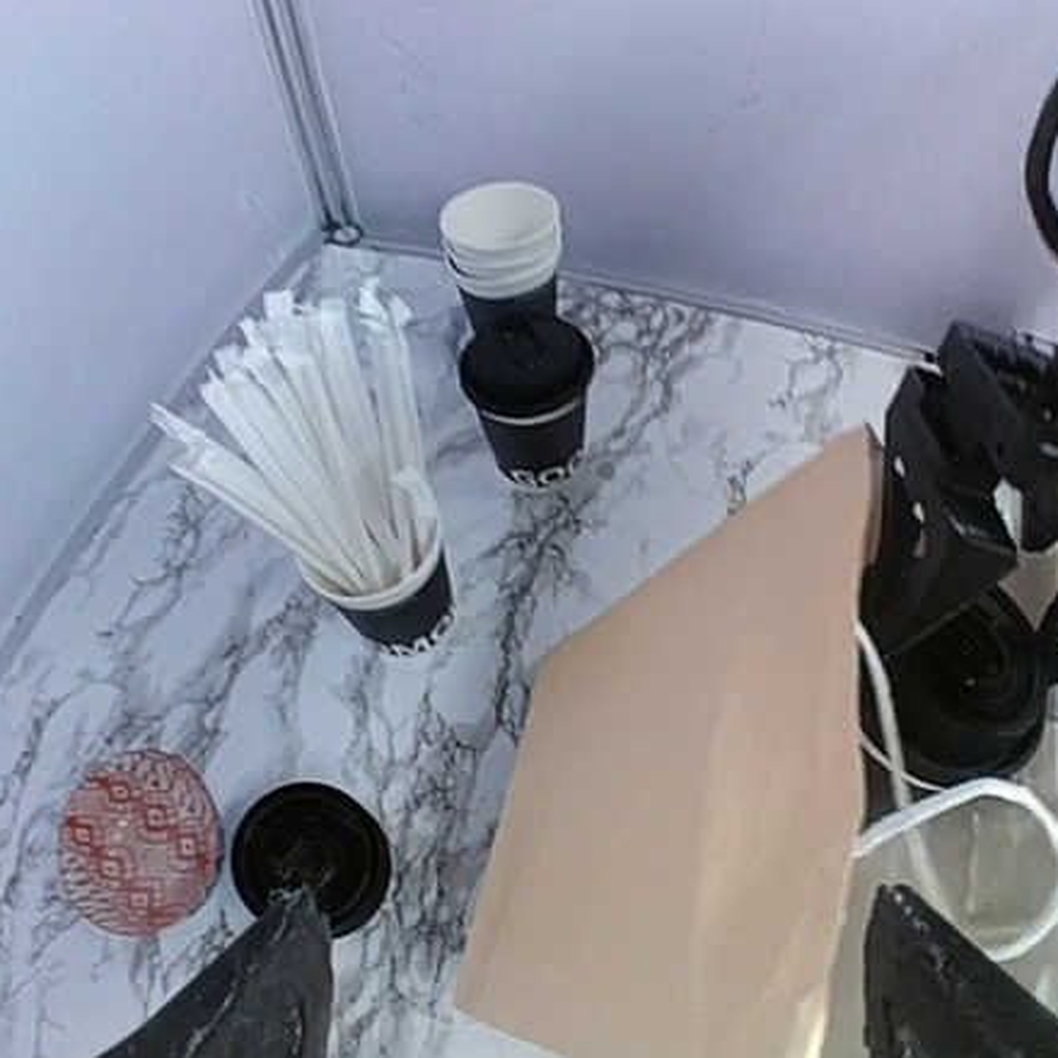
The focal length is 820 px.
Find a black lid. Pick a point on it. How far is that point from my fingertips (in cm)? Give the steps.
Where the fingertips would meet: at (595, 940), depth ≈ 9.3 cm
Black lid: at (527, 365), depth ≈ 51.1 cm
Ahead = object depth − fingertip depth = 51.1 − 9.3 = 41.8 cm
Right of the fingertips ≈ -3.9 cm
Down from the fingertips ≈ -14.8 cm
Straight-line distance = √(ahead² + right² + down²) = √(41.8² + (-3.9)² + (-14.8)²) = 44.5 cm
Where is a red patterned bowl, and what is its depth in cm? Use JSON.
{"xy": [141, 849], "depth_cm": 44.6}
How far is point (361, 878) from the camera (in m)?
0.416
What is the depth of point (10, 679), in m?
0.530
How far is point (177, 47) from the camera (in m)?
0.569
